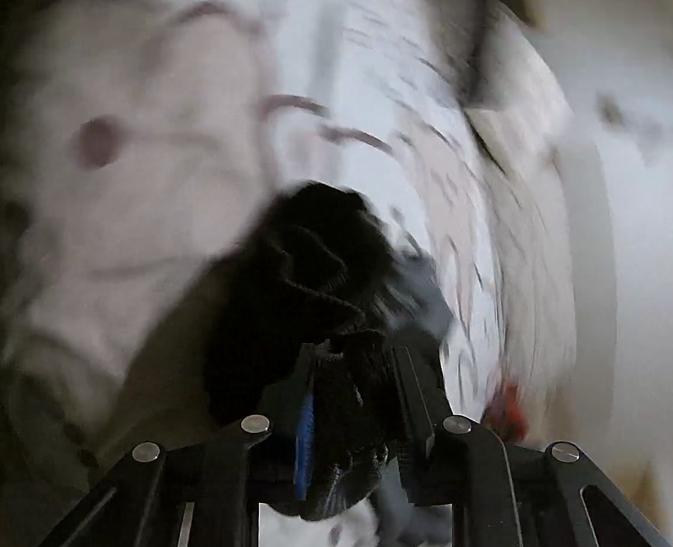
Q1. Is the spot at pixel x=555, y=4 or the spot at pixel x=106, y=54 the nearer one? Reply in plain English.
A1. Out of the spot at pixel x=555, y=4 and the spot at pixel x=106, y=54, closest to the camera is the spot at pixel x=106, y=54.

Q2. Is it more than 200 centimeters from the camera to the spot at pixel x=614, y=88? Yes or no?
A2. No

Q3. Can you estimate how far the spot at pixel x=622, y=388 is from the spot at pixel x=555, y=4, in centimetres? A rough figure will do. Reply in plain English.
A3. The straight-line distance between the spot at pixel x=555, y=4 and the spot at pixel x=622, y=388 is 167 centimeters.

Q4. i need the depth for the spot at pixel x=471, y=298
(in centimetres) A rough figure will do. Reply in plain English.
A4. The distance from the camera to the spot at pixel x=471, y=298 is 64 centimeters.

Q5. The spot at pixel x=214, y=77 — depth, in centimetres? A rough figure will do. Reply in plain English.
A5. The spot at pixel x=214, y=77 appears at a camera distance of 19 centimeters.

Q6. quick check: the spot at pixel x=622, y=388 or the spot at pixel x=99, y=337 closer to cam? Reply in plain English.
A6. From the camera's viewpoint, the closer of the spot at pixel x=622, y=388 and the spot at pixel x=99, y=337 is the spot at pixel x=99, y=337.

Q7. Can you measure the spot at pixel x=99, y=337 to the spot at pixel x=471, y=298, in centimetres? A rough figure will do. Reply in plain English.
A7. Going straight from the spot at pixel x=99, y=337 to the spot at pixel x=471, y=298 covers 62 centimeters.

